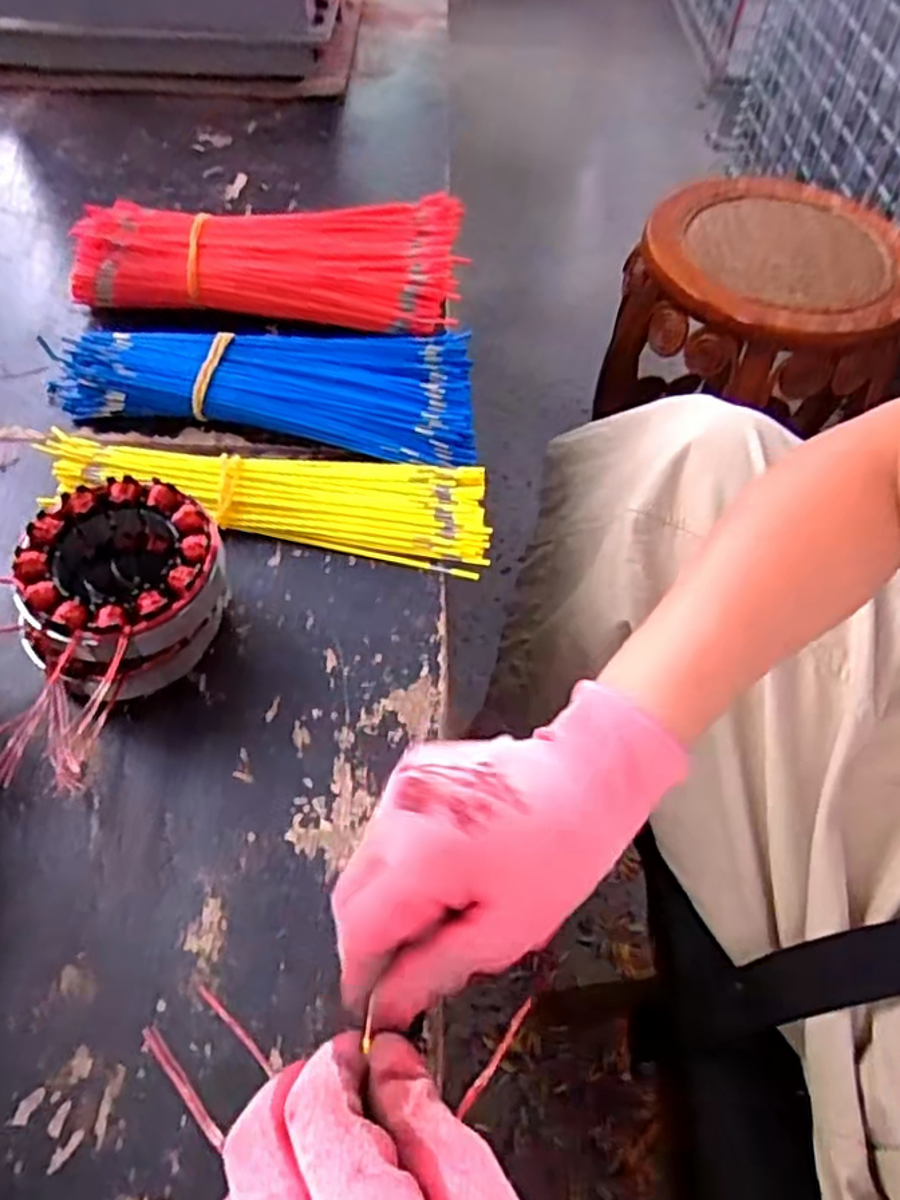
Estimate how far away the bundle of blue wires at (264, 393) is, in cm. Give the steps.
Edge pixels: (49, 398), (473, 398)
True size ≈ 25.6 cm
Apparent size = 473 - 49 = 424 px
Focal length ≈ 810 px
Depth = focal length * true size / apparent size = 810 * 25.6 / 424 = 48.9 cm
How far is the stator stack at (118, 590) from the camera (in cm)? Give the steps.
Edge pixels: (122, 477), (122, 702)
True size ≈ 10.6 cm
Apparent size = 702 - 477 = 225 px
Depth = focal length * true size / apparent size = 810 * 10.6 / 225 = 38.2 cm
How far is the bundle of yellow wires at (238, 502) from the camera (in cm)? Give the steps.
Edge pixels: (57, 485), (490, 525)
True size ≈ 24.4 cm
Apparent size = sqrt((490 - 57)^2 + (525 - 485)^2) = 435 px
Depth = focal length * true size / apparent size = 810 * 24.4 / 435 = 45.4 cm
